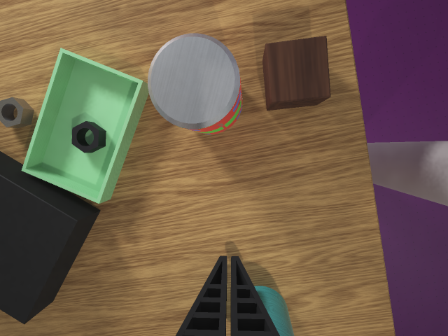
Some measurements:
distance from camera to the tray at [76, 105]:
33.3 cm.
viewer distance to the can at [196, 84]:
21.2 cm.
camera-to-point at [386, 239] distance:
104.5 cm.
